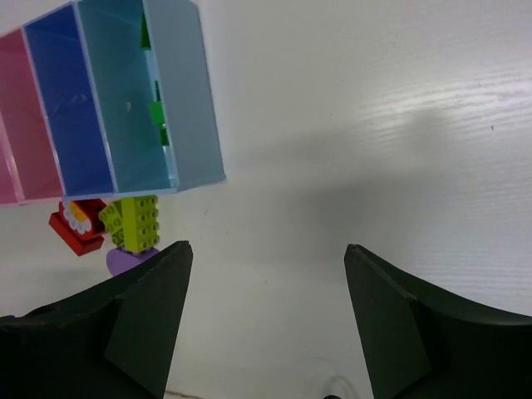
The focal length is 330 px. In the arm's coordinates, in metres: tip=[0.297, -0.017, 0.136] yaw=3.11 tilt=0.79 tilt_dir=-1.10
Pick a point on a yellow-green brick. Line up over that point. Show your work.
Yellow-green brick: pixel (139, 211)
Where the gripper would land: (343, 198)
Gap right in the picture ≈ -0.214 m
Gap up in the picture ≈ -0.026 m
Picture right, in the arm's axes = (cos(yaw), sin(yaw)) = (cos(3.11), sin(3.11)) = (-1.000, 0.032)
Picture up, in the arm's axes = (-sin(yaw), cos(yaw)) = (-0.032, -1.000)
Move = gap right × picture right + gap up × picture up = -0.214 × (-1.000, 0.032) + (-0.026) × (-0.032, -1.000) = (0.215, 0.019) m
Target = tip + move = (0.297, -0.017) + (0.215, 0.019) = (0.512, 0.002) m
Length of the move = √(0.215² + 0.019²) = 0.216 m
Lined up already (within 0.02 m)? 0.216 ≥ 0.02, so no
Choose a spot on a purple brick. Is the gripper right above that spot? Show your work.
Purple brick: pixel (122, 261)
Where the gripper would land: (343, 198)
Gap right in the picture ≈ -0.242 m
Gap up in the picture ≈ -0.086 m
Picture right, in the arm's axes = (cos(yaw), sin(yaw)) = (cos(3.11), sin(3.11)) = (-1.000, 0.032)
Picture up, in the arm's axes = (-sin(yaw), cos(yaw)) = (-0.032, -1.000)
Move = gap right × picture right + gap up × picture up = -0.242 × (-1.000, 0.032) + (-0.086) × (-0.032, -1.000) = (0.245, 0.078) m
Target = tip + move = (0.297, -0.017) + (0.245, 0.078) = (0.542, 0.061) m
Length of the move = √(0.245² + 0.078²) = 0.257 m
Lined up (within 0.02 m)? 0.257 ≥ 0.02, so no
